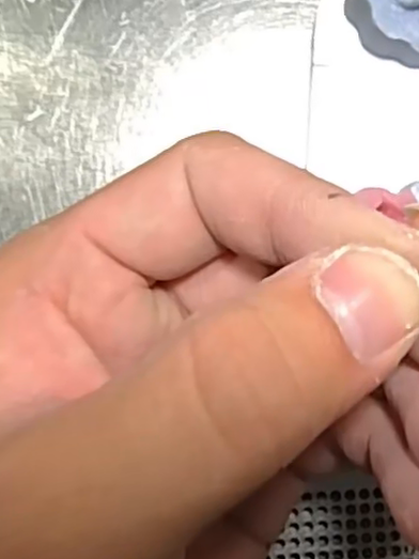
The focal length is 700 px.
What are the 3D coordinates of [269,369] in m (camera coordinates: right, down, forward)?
(0.008, 0.011, 0.085)

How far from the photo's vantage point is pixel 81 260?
122 millimetres

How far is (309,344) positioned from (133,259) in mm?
44

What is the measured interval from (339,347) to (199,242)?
4.2cm

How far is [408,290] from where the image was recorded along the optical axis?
9.4 cm

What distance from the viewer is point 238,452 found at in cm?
8.5

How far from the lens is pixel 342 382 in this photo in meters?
0.090

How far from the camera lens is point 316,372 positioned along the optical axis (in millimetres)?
88

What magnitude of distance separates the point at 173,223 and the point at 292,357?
0.142 feet

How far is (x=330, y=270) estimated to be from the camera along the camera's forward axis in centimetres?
9.5

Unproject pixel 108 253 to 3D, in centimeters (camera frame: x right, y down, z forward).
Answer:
(-1.6, -0.5, 12.3)

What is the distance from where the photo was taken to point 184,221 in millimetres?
122

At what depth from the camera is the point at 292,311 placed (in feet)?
0.297

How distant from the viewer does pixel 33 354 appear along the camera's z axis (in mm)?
118

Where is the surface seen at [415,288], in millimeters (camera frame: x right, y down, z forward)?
(29, 1, 94)
